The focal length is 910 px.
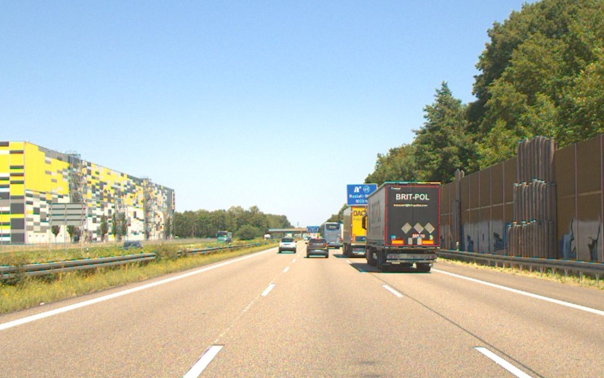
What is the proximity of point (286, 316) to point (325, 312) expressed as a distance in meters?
1.12

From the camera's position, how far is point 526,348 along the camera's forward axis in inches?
508

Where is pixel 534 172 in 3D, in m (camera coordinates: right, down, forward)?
(12.71, -0.88, 49.65)

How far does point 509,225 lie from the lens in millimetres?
50364

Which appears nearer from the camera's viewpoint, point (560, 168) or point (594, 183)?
point (594, 183)

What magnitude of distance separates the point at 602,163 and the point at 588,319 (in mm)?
24808

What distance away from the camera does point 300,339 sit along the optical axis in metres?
14.0

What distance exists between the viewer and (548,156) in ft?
160

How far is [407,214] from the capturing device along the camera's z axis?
4070cm

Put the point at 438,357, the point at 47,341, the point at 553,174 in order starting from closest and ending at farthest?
the point at 438,357, the point at 47,341, the point at 553,174

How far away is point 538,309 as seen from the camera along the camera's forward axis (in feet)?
65.7

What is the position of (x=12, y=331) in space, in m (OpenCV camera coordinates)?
(-4.79, 2.24, 15.16)

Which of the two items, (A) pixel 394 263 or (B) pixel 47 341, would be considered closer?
(B) pixel 47 341

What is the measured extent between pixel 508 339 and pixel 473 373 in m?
3.74

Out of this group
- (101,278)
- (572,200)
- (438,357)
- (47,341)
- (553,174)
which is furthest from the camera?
(553,174)

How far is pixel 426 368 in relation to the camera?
10.9 m

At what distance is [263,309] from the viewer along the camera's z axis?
2014 cm

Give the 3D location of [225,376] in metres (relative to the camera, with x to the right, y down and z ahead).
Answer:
(-0.86, 2.01, 10.26)

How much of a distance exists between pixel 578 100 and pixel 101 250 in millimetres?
22502

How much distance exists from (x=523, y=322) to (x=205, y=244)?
54030 mm

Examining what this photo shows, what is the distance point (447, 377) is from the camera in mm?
10195

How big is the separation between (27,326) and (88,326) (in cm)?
103

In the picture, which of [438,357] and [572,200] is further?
[572,200]
